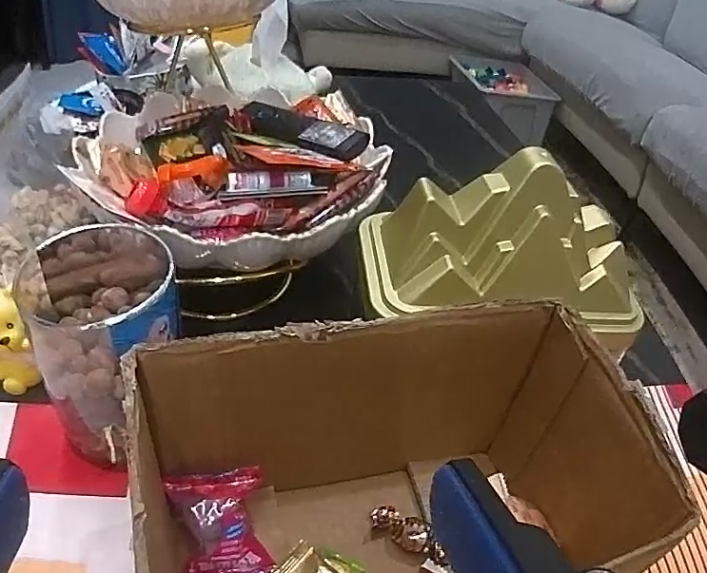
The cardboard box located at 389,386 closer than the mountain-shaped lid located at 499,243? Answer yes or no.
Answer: yes
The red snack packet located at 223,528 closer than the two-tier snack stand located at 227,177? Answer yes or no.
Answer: yes
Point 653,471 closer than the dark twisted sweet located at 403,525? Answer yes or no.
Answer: yes
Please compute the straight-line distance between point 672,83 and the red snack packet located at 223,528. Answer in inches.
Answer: 58.0in
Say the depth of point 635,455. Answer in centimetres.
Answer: 26.1cm
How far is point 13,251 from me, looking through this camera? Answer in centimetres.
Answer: 40.5cm
